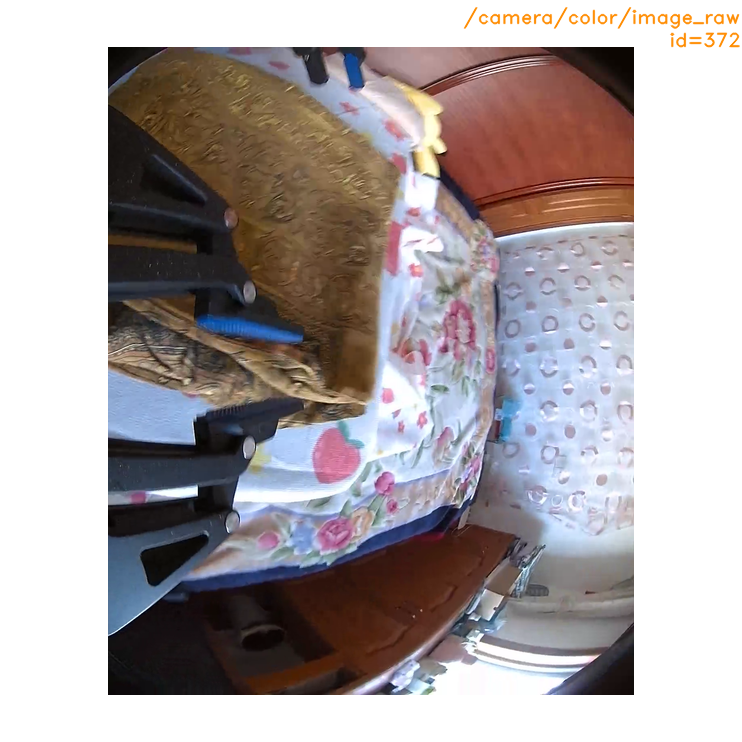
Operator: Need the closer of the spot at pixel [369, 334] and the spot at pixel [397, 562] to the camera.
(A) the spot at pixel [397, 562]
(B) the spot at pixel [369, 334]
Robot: (B) the spot at pixel [369, 334]
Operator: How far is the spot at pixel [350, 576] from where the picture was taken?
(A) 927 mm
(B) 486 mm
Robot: (A) 927 mm
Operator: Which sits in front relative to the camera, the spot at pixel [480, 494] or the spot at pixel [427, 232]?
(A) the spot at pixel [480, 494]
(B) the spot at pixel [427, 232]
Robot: (B) the spot at pixel [427, 232]
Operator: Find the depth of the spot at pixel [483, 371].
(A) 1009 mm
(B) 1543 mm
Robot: (A) 1009 mm
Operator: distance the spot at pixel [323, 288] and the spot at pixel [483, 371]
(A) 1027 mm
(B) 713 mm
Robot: (A) 1027 mm
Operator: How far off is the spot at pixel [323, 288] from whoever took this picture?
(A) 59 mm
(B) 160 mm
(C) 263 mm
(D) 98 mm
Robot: (B) 160 mm
